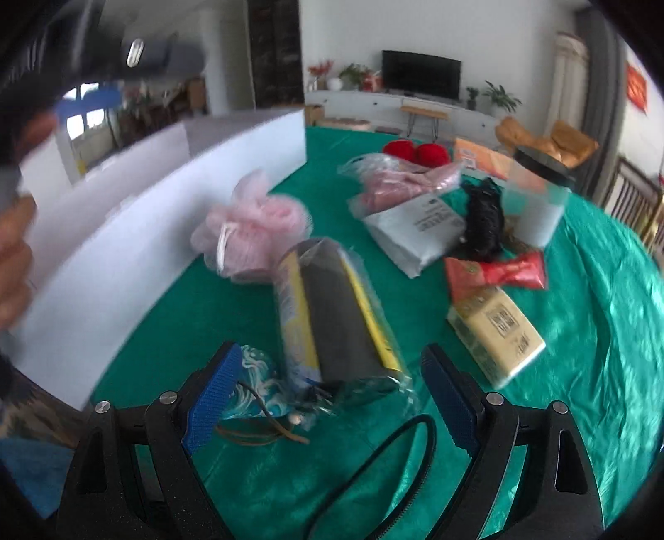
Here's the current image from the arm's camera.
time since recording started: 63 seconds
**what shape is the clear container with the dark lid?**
it's roughly a cylinder.

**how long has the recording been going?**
it's been going for 63 seconds.

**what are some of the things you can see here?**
there's a pink mesh puff, a plastic-wrapped black and yellow item, a red packet, a lidded jar, a white box and a tv in the background.

**What's the camera's distance to the spot at [353, 80]? Reply in plain English.**
It's about 228.5 cm away.

**Figure out the depth difference between the red packet at [498, 272] and the closer black strap at [430, 451]
Reply in plain English.**
The gap is 7.3 cm.

**Give the depth of the cream packet at [498, 332] relative to the camera. Reply in plain English.**
It's roughly 14.7 cm from the lens.

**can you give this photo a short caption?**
assorted items on a green-covered table

**How far from the cream packet at [498, 332] is the black strap at [430, 451]? Reply in plain English.**
I get 9.2 cm.

